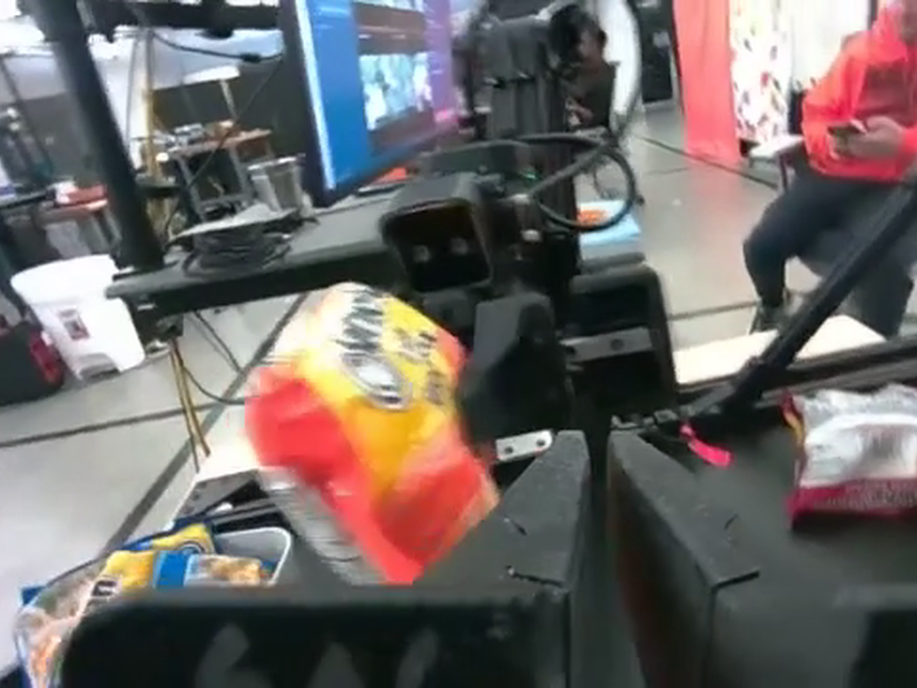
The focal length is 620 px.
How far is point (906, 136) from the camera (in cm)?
172.9
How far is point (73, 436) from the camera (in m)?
2.861
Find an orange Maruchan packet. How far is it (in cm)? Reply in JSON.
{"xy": [350, 408], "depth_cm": 16.4}
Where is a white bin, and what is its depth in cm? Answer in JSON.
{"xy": [62, 287], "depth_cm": 332.9}
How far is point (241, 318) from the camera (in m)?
3.796
